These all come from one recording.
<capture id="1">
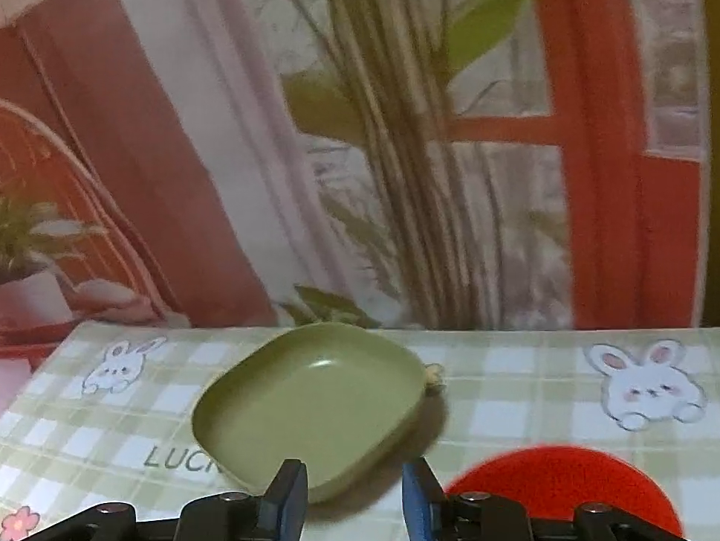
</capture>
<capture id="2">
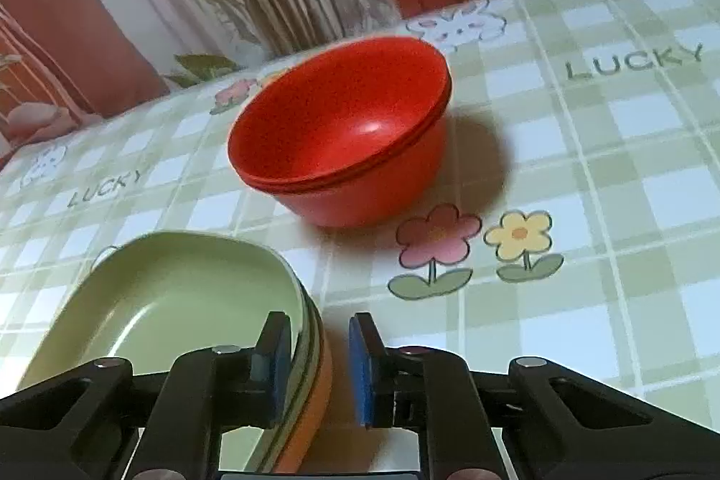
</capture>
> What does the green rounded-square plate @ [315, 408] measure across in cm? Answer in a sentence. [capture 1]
I'd put it at 14.8 cm.
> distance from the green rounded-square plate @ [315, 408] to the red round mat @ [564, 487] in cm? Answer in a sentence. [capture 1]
I get 19.6 cm.
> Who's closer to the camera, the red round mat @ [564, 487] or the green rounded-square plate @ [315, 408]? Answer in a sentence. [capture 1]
The red round mat is the nearer one.
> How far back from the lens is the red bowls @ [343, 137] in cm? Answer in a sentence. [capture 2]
That's 31.5 cm.
